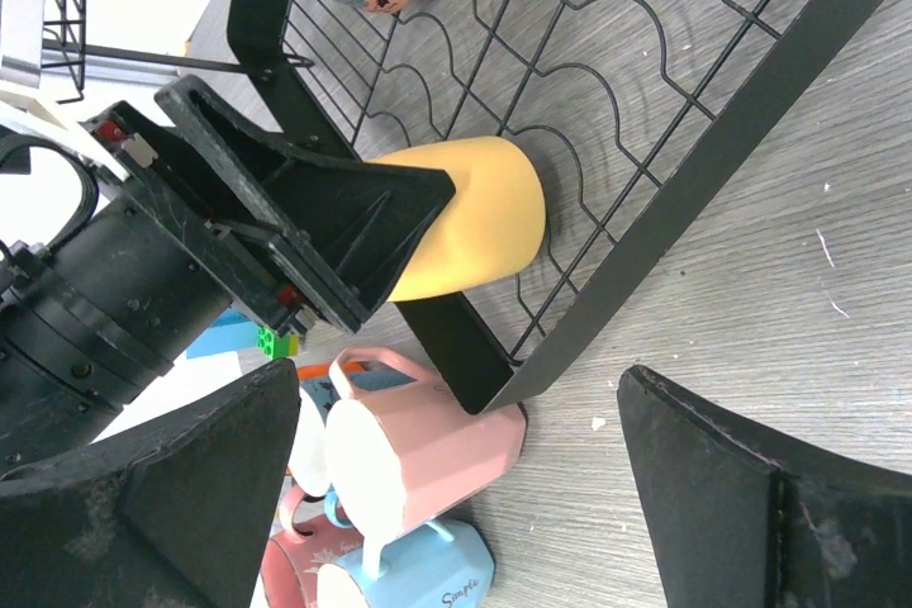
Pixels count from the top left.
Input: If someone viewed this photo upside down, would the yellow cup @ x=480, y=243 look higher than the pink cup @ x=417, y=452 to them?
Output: No
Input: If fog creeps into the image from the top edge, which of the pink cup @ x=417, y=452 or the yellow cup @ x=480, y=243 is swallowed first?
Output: The yellow cup
